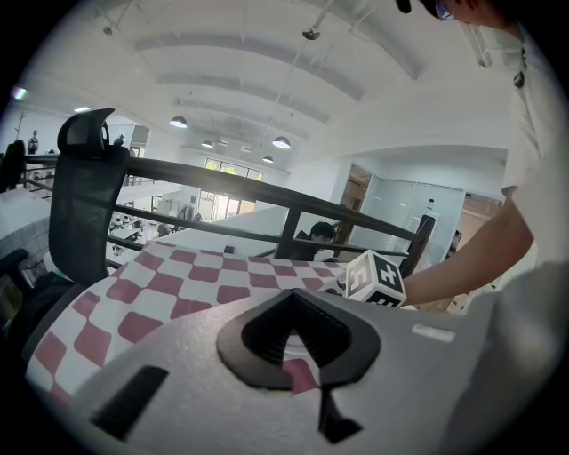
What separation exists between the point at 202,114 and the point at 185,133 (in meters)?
1.41

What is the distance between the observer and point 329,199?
349.0cm

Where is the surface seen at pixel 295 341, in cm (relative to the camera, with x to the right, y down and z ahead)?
(1.4, 24.0, 22.8)

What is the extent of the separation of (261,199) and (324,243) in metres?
0.42

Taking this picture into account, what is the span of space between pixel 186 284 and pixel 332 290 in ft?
1.16

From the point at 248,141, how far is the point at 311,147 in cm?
287.3

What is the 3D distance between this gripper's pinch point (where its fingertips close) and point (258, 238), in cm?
52.1

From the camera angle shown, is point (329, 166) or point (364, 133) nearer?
point (364, 133)

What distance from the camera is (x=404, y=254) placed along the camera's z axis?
112.4 centimetres

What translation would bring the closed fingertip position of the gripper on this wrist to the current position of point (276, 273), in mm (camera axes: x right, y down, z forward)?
(-50, 115, 353)

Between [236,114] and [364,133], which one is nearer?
[364,133]

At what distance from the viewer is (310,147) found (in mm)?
4342

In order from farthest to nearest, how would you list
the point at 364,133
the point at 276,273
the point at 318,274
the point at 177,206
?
the point at 177,206, the point at 364,133, the point at 318,274, the point at 276,273

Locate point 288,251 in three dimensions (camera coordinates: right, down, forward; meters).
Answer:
(-0.001, 0.124, 0.661)

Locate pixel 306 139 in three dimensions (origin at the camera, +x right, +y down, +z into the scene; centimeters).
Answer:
(69.3, -340.9, 474.3)

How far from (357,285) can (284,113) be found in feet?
16.35

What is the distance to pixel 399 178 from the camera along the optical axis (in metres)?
2.99

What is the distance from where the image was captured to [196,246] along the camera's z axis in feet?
6.00

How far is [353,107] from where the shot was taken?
248.3 cm

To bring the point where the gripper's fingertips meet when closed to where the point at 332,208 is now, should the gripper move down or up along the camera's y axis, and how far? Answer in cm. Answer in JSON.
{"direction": "up", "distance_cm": 14.4}

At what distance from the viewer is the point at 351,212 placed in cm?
71.2

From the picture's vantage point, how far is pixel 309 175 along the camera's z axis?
4591mm

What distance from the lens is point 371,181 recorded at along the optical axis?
12.177 ft

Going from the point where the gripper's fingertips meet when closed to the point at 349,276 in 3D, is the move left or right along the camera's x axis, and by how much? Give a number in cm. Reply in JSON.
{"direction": "right", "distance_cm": 9.1}

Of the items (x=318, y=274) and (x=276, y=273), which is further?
(x=318, y=274)

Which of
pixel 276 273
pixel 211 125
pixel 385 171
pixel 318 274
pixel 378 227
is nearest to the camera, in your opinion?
pixel 276 273

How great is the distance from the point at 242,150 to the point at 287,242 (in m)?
6.12
